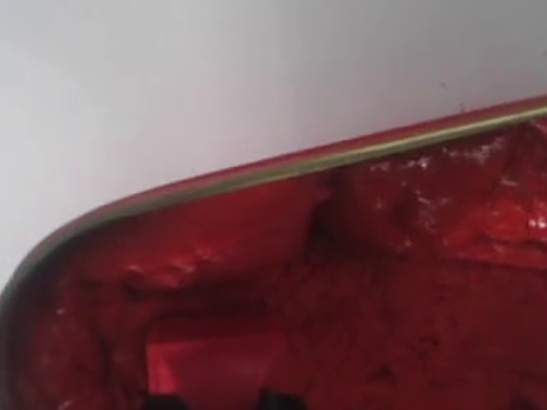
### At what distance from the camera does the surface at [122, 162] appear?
16.9 cm

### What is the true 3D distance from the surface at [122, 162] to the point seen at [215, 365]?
7.0 cm

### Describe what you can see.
I'm looking down at part of a container with a thin, gold-coloured rim and a deep red, shiny, uneven interior. A red block sits inside it, toward the lower left of the view. Outside the rim is a plain, pale surface.

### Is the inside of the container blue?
No, the inside of the container is red.

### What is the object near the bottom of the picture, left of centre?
A red block

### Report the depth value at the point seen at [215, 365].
11.1 cm

